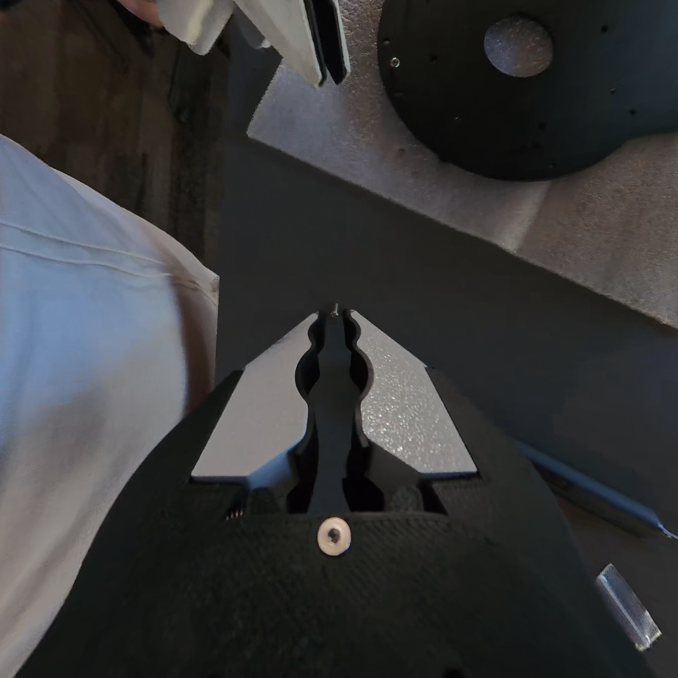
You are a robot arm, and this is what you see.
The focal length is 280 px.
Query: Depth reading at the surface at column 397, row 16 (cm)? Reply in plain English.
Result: 16.2 centimetres or so.
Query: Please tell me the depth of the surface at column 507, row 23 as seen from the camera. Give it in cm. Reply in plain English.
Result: The surface at column 507, row 23 sits about 16.8 centimetres away.
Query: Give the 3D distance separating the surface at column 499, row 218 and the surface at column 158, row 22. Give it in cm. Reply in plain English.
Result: Around 22.1 centimetres.
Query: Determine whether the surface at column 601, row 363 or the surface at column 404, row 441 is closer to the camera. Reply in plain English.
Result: The surface at column 404, row 441 is closest.
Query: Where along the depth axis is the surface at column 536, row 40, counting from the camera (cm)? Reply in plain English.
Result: 16.7 centimetres.
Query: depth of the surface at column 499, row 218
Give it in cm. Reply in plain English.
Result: 16.0 centimetres or so.
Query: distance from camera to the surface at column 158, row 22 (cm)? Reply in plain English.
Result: About 16.0 centimetres from the camera.
